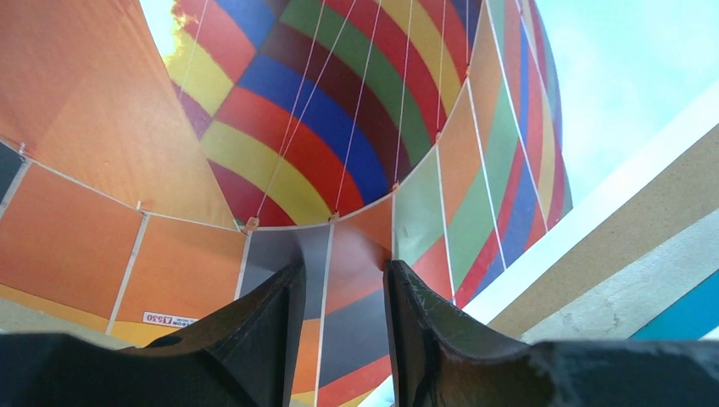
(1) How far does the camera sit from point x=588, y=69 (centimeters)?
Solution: Looks like 12.2 cm.
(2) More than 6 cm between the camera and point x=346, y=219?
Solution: Yes
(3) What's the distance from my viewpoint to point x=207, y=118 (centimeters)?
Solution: 11.6 cm, roughly.
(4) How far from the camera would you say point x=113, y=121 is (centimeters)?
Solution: 11.3 cm.
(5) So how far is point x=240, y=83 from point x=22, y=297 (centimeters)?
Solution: It's about 12.4 cm.
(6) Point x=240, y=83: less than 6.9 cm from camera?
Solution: No
